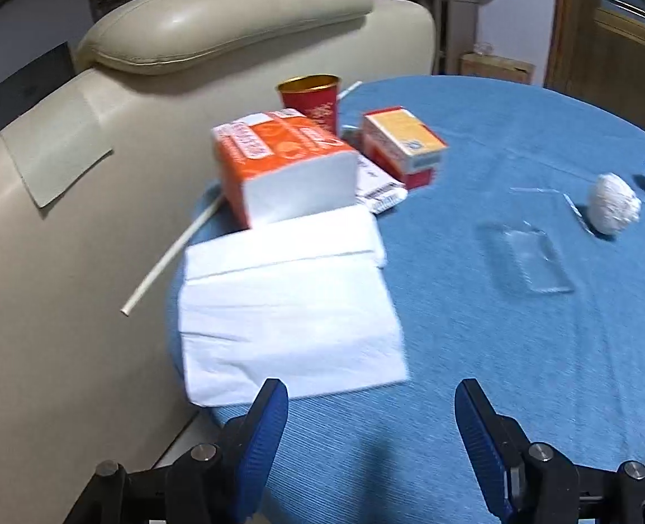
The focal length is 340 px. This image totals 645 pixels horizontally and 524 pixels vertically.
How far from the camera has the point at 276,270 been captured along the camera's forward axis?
0.210 metres

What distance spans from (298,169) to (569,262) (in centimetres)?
21.8

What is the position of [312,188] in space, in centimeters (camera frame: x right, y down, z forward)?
(-0.8, -5.1, 23.5)

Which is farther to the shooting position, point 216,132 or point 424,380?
point 216,132

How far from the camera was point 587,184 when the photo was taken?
299 mm

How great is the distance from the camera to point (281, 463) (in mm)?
155

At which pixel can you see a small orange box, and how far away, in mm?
(403, 143), 280 mm

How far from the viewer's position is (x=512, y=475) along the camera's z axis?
0.058m

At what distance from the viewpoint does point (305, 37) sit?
47.0 cm

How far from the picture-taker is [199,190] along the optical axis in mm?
435

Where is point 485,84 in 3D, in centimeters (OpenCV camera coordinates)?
(31.0, -36.7, 56.7)

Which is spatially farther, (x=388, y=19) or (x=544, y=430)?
(x=388, y=19)

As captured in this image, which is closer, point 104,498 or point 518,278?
point 104,498

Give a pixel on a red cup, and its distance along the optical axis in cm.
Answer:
[310, 101], 33.1 cm

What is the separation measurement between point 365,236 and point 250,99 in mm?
334

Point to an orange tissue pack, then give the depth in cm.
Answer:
(280, 168), 21.8 cm

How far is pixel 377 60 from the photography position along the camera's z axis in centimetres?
63.5

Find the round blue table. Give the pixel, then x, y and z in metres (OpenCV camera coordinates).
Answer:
[565,361], at (0.149, 0.059, 0.167)

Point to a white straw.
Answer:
(166, 258)

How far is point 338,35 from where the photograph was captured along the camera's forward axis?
525mm

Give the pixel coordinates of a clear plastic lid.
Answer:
(529, 258)

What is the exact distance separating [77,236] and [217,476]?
0.355 meters

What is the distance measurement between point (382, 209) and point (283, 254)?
0.327 feet
